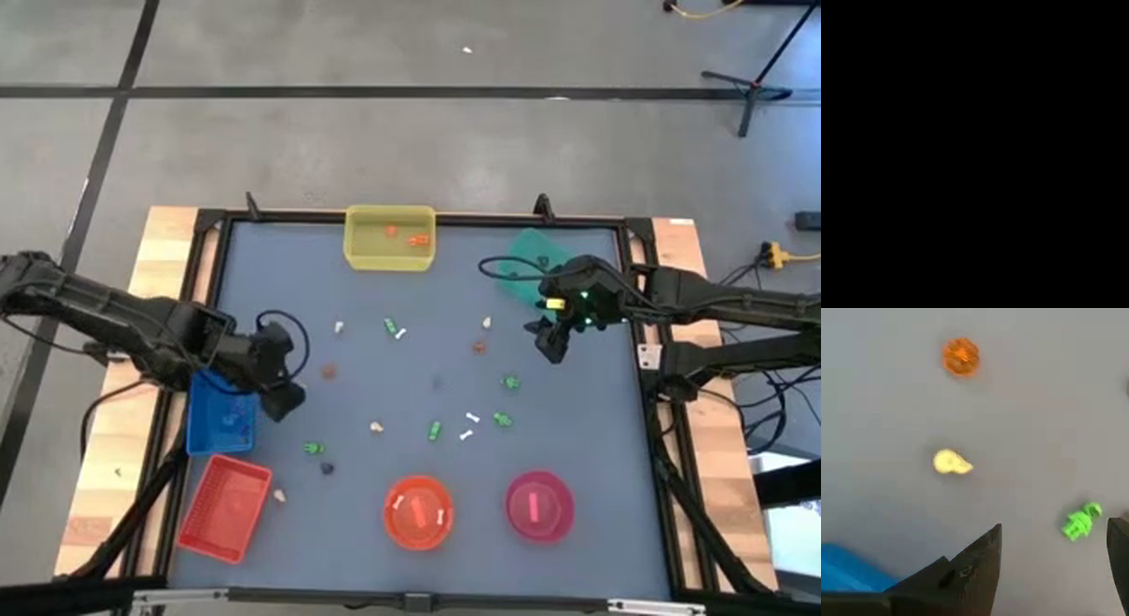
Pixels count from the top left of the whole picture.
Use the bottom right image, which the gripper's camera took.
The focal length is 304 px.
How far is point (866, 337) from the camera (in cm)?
18.1
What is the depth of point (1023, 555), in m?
0.23
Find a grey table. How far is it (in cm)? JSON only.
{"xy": [839, 392], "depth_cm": 18.1}
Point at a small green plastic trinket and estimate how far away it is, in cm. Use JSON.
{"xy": [1077, 522], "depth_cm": 23.3}
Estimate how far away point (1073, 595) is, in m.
0.25
